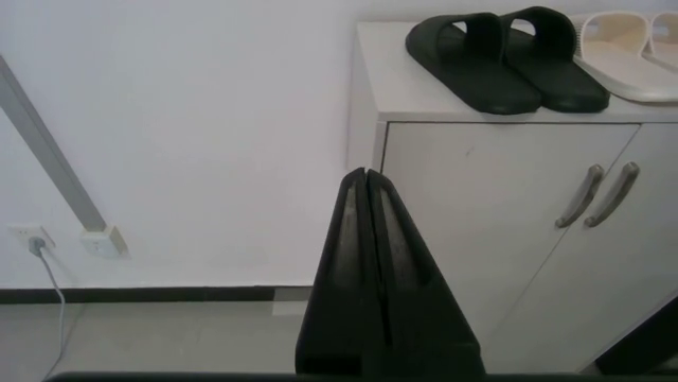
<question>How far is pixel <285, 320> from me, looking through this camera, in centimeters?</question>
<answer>86.2</answer>
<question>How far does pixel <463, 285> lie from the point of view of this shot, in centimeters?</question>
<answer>44.9</answer>
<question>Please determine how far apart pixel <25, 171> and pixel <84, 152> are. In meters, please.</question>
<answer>0.128</answer>
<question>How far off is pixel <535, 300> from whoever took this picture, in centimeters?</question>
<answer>48.9</answer>
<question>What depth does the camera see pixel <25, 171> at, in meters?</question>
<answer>0.617</answer>
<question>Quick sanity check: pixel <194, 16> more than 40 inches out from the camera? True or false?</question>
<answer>False.</answer>
